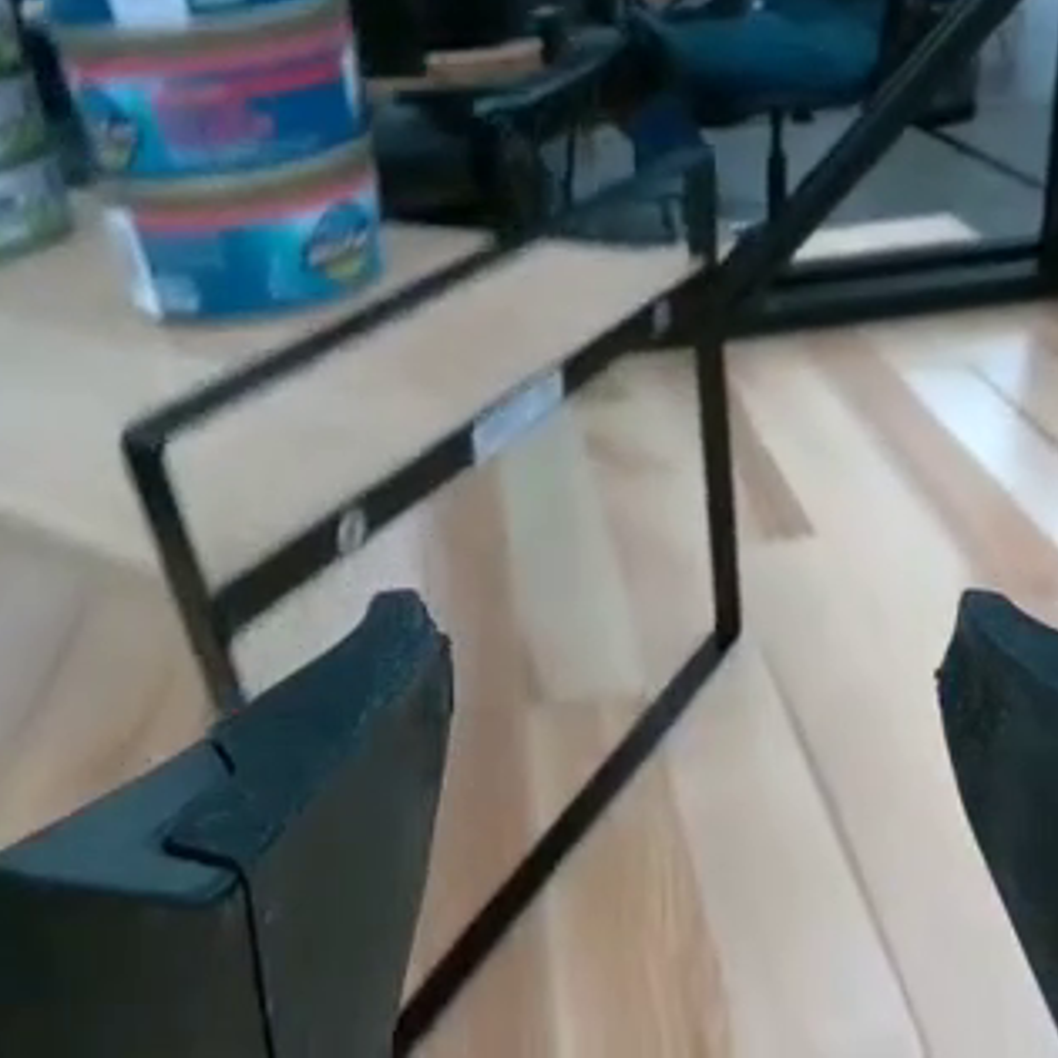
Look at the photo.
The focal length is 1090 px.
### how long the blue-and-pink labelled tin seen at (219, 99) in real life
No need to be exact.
8cm

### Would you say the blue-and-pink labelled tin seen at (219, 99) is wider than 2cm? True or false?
true

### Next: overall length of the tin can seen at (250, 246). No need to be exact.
8cm

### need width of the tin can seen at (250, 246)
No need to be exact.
4cm

